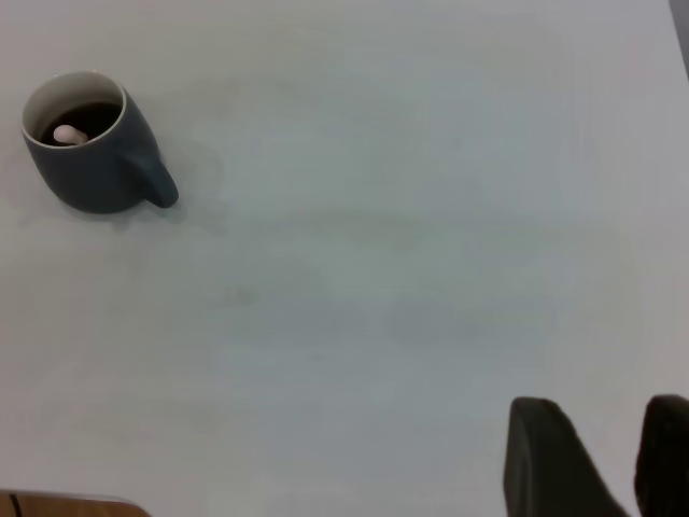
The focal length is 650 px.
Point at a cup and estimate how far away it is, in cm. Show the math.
Pixel: (92, 173)
Edges: (42, 177), (148, 124)
Size in the image = sqrt((148 - 42)^2 + (177 - 124)^2) = 119 px
True size ≈ 9.3 cm
Distance from the camera = focal length * true size / size in the image = 650 * 9.3 / 119 = 50.8 cm
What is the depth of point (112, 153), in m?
0.509
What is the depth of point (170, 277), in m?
0.537
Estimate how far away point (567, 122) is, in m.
0.618
